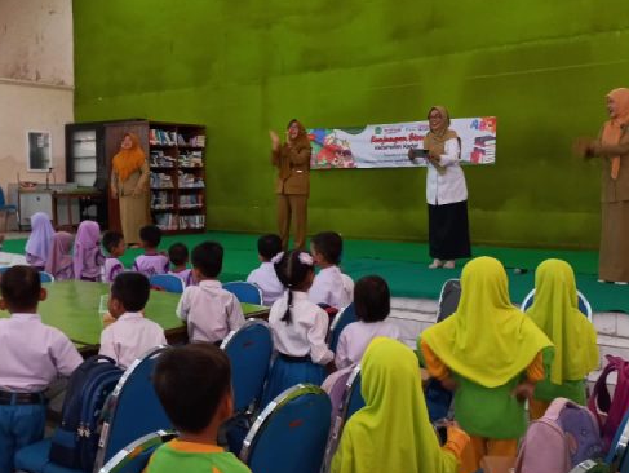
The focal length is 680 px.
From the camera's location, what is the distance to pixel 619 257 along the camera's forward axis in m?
5.17

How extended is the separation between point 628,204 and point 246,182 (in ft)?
19.7

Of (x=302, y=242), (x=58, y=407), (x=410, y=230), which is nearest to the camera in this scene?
(x=58, y=407)

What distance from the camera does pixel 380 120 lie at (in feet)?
28.7

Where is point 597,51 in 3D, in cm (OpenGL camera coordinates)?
(292, 193, -725)

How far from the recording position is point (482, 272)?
2.30 m

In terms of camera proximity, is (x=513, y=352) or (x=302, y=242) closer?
(x=513, y=352)

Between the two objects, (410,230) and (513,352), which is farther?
(410,230)

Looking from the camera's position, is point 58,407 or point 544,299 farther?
point 58,407

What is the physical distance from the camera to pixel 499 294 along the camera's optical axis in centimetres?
230

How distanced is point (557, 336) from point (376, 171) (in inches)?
247

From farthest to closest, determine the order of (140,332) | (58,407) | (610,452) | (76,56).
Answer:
(76,56) > (58,407) > (140,332) > (610,452)

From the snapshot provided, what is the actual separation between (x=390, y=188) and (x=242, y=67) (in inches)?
118

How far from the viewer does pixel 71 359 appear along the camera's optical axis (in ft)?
7.74

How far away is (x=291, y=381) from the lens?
9.19 feet

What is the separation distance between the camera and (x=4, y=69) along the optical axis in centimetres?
1286

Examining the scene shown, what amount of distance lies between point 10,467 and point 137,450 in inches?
46.8

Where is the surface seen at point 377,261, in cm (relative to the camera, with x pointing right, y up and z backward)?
(61, -24, -677)

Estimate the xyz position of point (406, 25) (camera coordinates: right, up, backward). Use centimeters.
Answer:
(112, 261, -845)

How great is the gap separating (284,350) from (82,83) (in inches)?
409

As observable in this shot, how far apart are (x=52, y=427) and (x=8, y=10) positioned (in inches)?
456

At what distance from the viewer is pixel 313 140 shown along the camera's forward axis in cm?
935

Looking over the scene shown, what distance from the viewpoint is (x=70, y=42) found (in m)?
12.0
